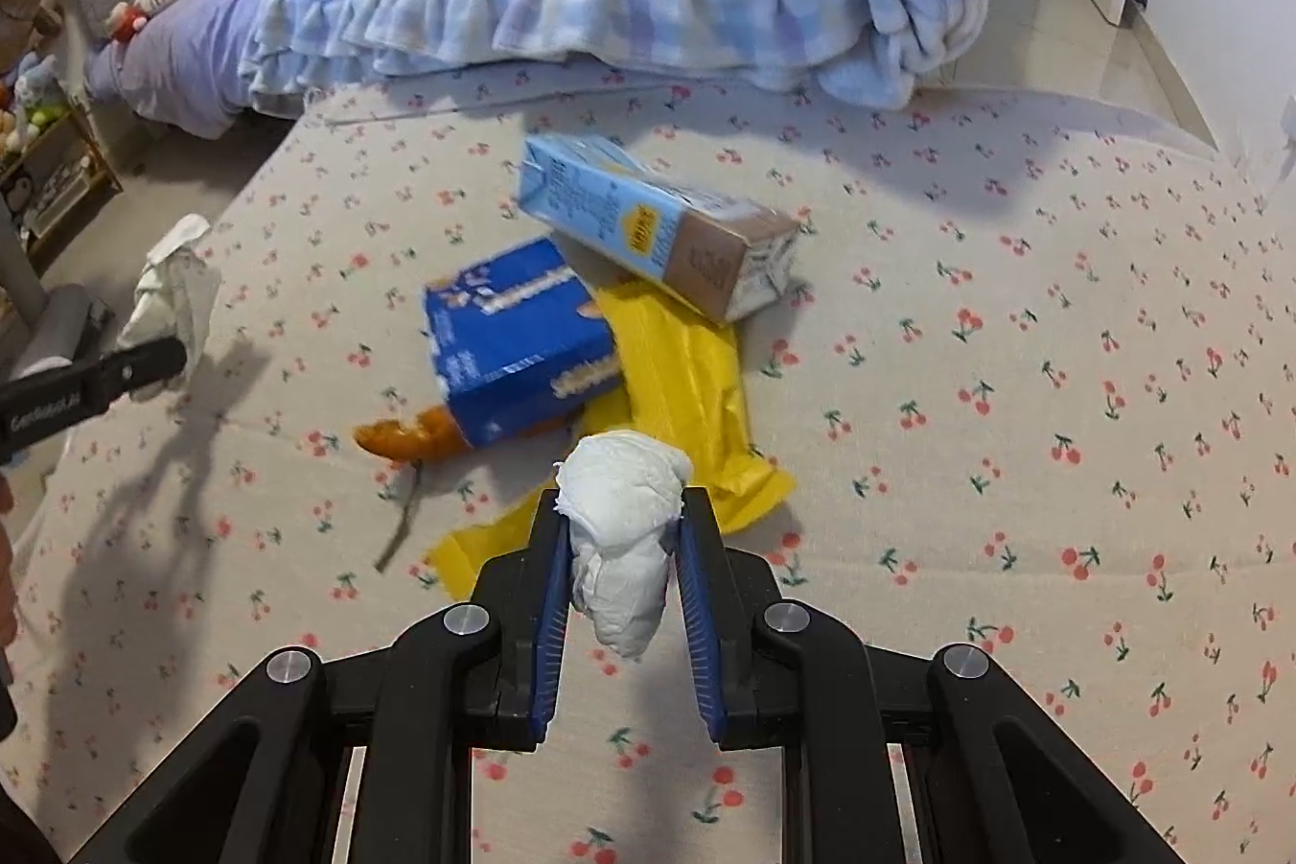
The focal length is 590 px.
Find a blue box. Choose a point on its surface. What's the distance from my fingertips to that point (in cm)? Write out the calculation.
Where the fingertips would meet: pixel (631, 520), depth ~ 12.9 cm
Blue box: pixel (516, 343), depth ~ 18.9 cm
Forward = object depth - fingertip depth = 18.9 - 12.9 = 6.0 cm
Right of the fingertips ~ -3.7 cm
Down from the fingertips ~ -4.1 cm
Straight-line distance = sqrt(forward**2 + right**2 + down**2) = sqrt(6.0**2 + (-3.7)**2 + (-4.1)**2) = 8.2 cm
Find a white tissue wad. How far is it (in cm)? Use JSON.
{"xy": [623, 564], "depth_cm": 10.1}
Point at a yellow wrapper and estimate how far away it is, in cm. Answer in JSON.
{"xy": [680, 392], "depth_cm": 20.8}
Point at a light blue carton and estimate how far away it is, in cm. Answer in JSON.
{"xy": [650, 230], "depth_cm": 21.9}
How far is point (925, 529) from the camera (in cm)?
17.7
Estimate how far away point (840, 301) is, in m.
0.24
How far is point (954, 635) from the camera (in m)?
0.15
